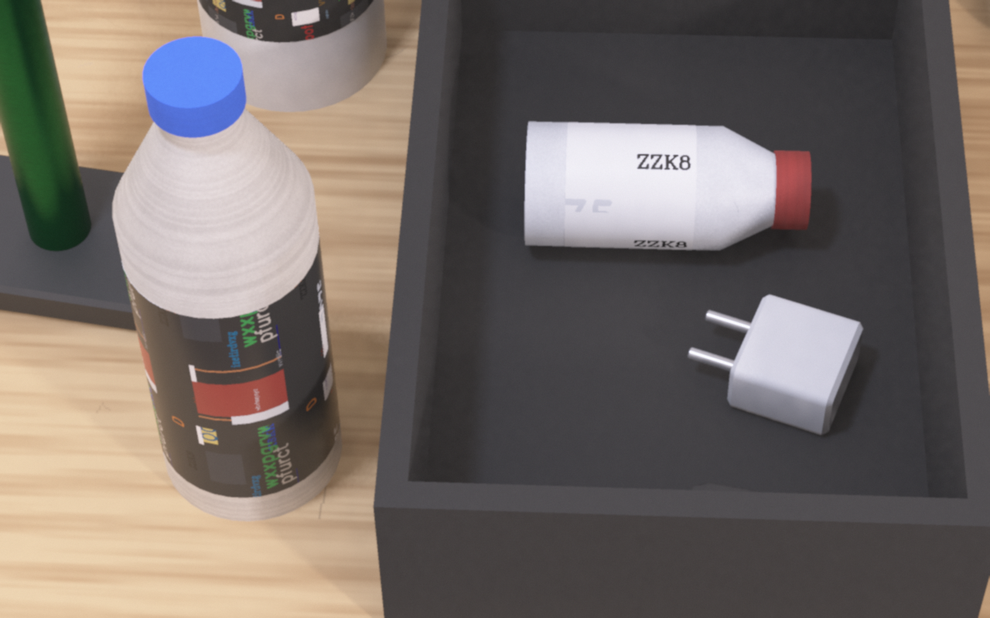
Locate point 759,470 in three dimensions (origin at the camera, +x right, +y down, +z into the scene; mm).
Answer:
(95, 58, 853)

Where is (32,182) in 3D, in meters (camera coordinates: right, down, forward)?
(-0.171, -0.047, 0.877)

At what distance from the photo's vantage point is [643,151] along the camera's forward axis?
887 mm

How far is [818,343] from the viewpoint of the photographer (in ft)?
2.821

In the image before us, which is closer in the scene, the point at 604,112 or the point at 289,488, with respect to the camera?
the point at 289,488

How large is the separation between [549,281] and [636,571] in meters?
0.163

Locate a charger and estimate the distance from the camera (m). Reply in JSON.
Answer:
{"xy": [789, 362], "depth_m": 0.855}

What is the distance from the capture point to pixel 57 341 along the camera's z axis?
35.37 inches

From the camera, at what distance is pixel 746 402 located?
862mm

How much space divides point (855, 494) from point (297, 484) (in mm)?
199

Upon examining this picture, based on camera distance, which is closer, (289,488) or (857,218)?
(289,488)

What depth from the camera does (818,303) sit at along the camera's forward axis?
0.901 meters

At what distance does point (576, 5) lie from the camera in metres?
0.981

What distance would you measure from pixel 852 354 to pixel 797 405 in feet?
0.095

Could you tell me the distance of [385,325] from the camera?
0.901 m

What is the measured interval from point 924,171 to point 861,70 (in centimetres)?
11.0

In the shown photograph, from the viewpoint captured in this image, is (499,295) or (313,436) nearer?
(313,436)

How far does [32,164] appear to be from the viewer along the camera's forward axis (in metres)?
0.868
